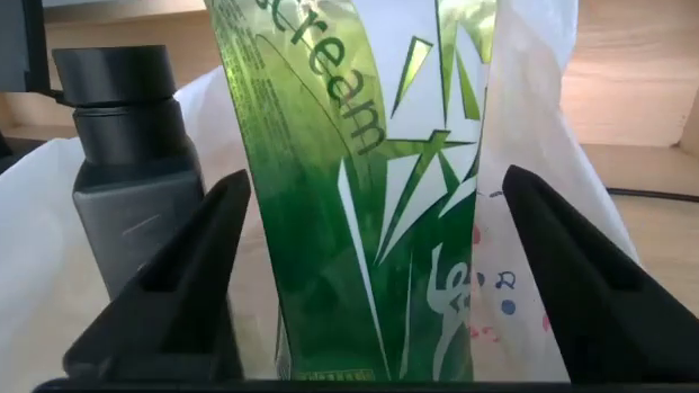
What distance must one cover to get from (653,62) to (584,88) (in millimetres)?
58

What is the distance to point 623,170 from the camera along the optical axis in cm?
38.3

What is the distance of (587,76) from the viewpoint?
0.363 m

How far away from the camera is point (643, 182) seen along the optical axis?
34.9cm

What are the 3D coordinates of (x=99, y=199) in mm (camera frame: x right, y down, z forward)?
(-75, 1, 109)

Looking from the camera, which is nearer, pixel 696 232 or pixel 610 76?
pixel 696 232

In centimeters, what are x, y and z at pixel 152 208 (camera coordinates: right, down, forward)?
(-6.1, 0.4, 11.4)

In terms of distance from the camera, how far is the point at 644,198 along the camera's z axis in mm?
320

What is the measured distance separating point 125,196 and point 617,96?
43.4cm

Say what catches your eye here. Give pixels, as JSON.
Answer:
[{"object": "green label", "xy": [365, 196]}]

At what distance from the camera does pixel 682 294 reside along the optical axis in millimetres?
205

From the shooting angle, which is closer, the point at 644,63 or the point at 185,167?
the point at 185,167

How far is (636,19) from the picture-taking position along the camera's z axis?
0.328 meters

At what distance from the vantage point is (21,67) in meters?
0.306

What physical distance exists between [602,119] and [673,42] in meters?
0.084

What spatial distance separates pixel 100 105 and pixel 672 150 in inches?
18.78

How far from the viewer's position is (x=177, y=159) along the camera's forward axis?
12.1 cm

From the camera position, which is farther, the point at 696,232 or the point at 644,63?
the point at 644,63
